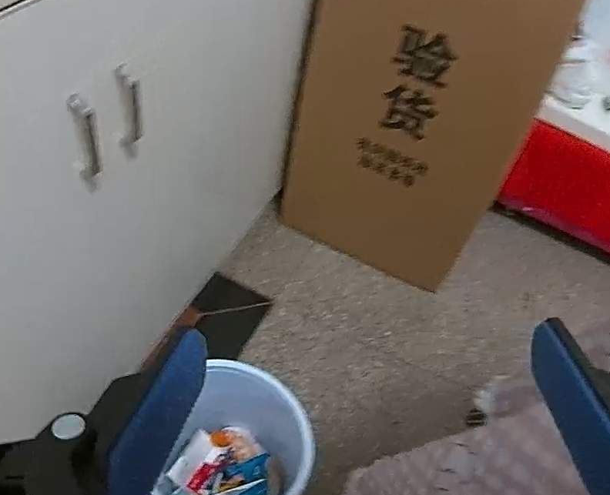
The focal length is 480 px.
Depth-wise, pixel (275, 332) or pixel (68, 457): which comes first?
a) pixel (68, 457)
b) pixel (275, 332)
Answer: a
Depth-wise, pixel (24, 317) or pixel (377, 209): which comes first?
a) pixel (377, 209)
b) pixel (24, 317)
Answer: b
Depth-wise, pixel (435, 450) or pixel (582, 102): which comes first?
a) pixel (582, 102)
b) pixel (435, 450)
Answer: b
Guess how far pixel (130, 148) is from the lens.
a) 111.2 centimeters
b) 55.1 centimeters
Answer: b
Q: distance between pixel (275, 332) and pixel (130, 148)?
a) 56.8 centimeters
b) 28.6 centimeters
c) 7.2 centimeters
d) 14.4 centimeters
Answer: a
